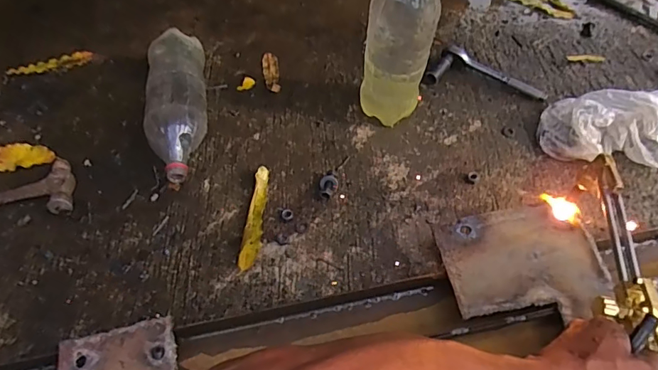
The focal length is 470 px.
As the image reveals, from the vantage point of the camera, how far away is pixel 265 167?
2.373 feet

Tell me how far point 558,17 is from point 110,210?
2.846 ft

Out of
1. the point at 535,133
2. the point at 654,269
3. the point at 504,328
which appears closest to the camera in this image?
the point at 504,328

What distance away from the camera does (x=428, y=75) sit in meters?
0.80

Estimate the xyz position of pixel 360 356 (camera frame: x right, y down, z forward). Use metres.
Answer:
(0.016, 0.085, 0.235)

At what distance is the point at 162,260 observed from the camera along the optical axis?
647 mm

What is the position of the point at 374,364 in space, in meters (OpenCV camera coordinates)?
(0.022, 0.088, 0.232)

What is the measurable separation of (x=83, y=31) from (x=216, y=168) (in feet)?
1.39

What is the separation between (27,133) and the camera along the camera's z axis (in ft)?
2.49

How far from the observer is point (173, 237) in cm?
66.7

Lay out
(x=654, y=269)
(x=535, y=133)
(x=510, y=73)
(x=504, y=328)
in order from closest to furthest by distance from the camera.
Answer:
(x=504, y=328), (x=654, y=269), (x=535, y=133), (x=510, y=73)

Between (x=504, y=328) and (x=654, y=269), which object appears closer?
(x=504, y=328)

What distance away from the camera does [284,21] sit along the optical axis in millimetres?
921

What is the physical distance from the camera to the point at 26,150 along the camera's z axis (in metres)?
0.73

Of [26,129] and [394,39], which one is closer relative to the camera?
[394,39]

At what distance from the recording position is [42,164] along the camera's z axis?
71.8cm

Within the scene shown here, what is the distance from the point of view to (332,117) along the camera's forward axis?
0.78m

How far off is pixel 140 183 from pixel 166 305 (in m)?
0.20

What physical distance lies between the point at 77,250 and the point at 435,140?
0.55 meters

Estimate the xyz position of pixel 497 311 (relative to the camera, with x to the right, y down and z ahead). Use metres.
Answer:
(0.196, 0.147, 0.550)

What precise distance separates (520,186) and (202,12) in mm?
682

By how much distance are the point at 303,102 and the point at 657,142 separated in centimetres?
53.6

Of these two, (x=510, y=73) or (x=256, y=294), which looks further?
(x=510, y=73)
